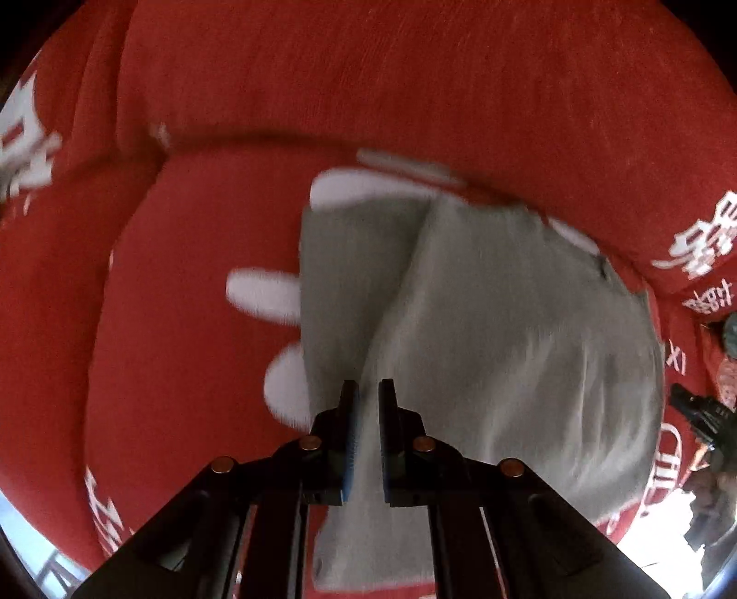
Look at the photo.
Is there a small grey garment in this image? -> Yes.
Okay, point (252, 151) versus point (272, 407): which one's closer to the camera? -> Point (272, 407).
